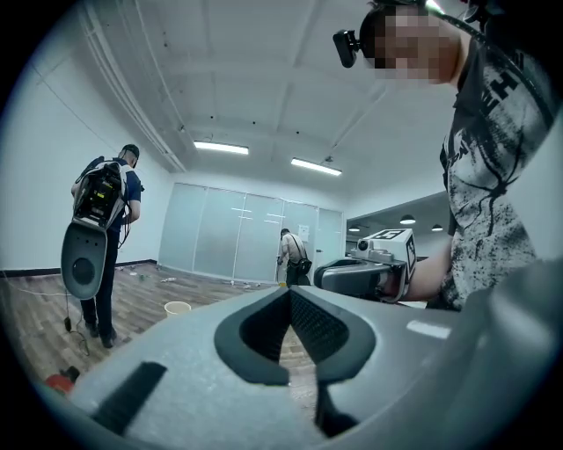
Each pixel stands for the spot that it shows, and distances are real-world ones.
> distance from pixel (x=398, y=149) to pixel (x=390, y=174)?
0.71 meters
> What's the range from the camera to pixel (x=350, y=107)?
2.07 meters
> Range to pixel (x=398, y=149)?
2.56 meters
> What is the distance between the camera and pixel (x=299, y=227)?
3.81 meters
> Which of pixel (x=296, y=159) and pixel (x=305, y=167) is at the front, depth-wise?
pixel (x=296, y=159)
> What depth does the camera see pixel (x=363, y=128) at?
2.47 meters
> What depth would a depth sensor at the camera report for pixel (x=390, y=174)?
2.96 meters
